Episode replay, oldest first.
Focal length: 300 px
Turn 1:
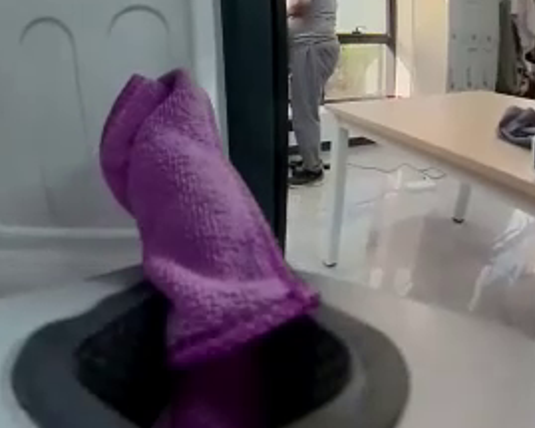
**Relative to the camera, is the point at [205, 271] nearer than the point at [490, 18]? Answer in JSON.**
{"answer": true}

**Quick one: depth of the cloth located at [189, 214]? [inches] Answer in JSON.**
{"answer_in": 3.6}

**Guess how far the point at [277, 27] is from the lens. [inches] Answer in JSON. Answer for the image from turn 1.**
{"answer_in": 5.6}

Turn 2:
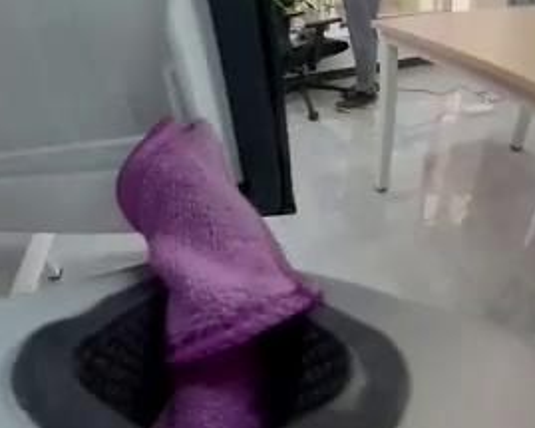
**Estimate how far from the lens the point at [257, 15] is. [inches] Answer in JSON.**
{"answer_in": 5.1}

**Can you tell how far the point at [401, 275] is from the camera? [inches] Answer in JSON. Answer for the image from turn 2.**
{"answer_in": 43.3}

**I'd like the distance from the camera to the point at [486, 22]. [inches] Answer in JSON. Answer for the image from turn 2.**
{"answer_in": 31.2}

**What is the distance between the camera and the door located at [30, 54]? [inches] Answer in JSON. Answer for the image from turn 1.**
{"answer_in": 4.7}

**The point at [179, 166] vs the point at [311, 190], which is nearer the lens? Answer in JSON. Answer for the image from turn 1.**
{"answer": "point at [179, 166]"}

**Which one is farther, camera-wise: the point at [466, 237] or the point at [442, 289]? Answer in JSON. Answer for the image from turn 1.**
{"answer": "point at [466, 237]"}

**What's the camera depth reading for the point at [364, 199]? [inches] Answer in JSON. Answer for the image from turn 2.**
{"answer_in": 54.4}

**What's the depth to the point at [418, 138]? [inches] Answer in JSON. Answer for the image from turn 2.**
{"answer_in": 64.9}

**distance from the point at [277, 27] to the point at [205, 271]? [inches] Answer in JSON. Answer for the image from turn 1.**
{"answer_in": 5.2}

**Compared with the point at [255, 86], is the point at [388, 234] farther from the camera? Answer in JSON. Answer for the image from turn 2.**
{"answer": true}

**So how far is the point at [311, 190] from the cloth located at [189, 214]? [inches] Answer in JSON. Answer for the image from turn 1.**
{"answer_in": 81.3}

